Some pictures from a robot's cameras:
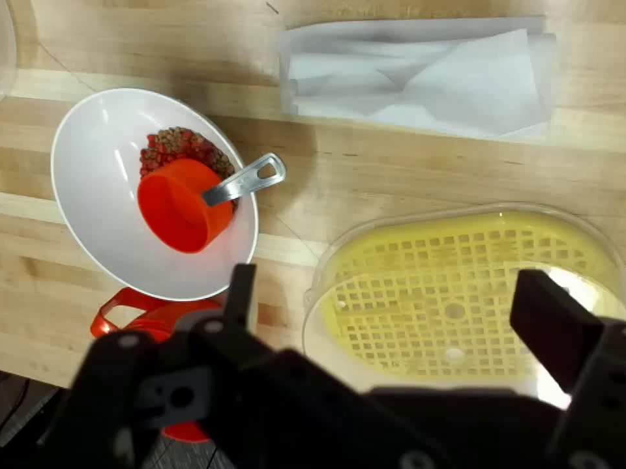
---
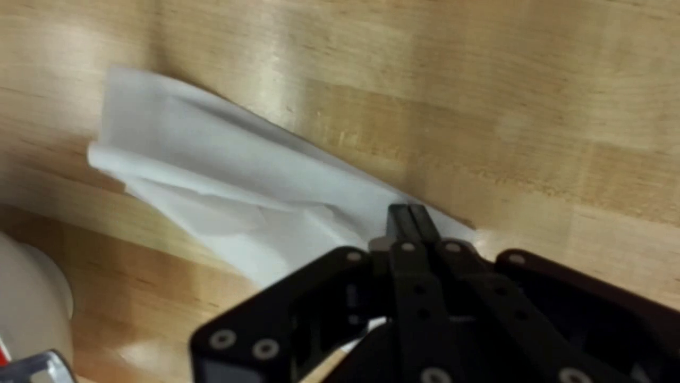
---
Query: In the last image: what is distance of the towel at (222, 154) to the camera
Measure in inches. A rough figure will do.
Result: 7 inches.
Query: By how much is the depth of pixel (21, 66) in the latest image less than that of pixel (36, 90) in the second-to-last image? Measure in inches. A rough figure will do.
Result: 9 inches.
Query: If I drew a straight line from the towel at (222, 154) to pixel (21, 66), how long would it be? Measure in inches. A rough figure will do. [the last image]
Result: 5 inches.
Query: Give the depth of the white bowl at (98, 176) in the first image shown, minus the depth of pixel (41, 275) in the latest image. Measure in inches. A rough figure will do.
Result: 8 inches.
